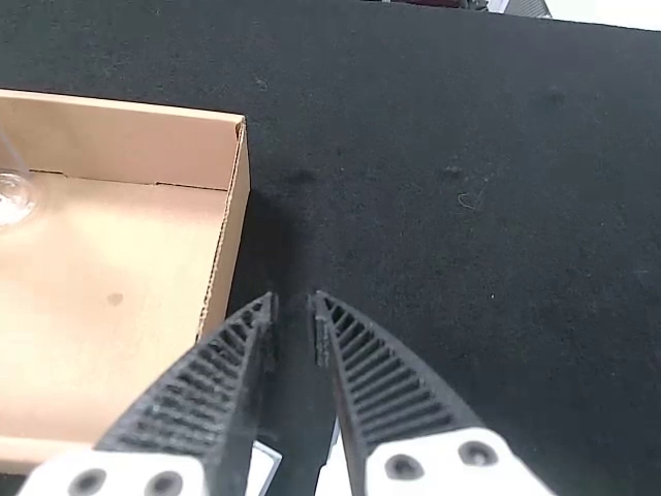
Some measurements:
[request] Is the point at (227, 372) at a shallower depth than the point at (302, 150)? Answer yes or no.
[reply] Yes.
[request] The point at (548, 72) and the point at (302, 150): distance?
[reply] 19.5 cm.
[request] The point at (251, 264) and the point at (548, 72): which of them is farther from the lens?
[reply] The point at (548, 72).
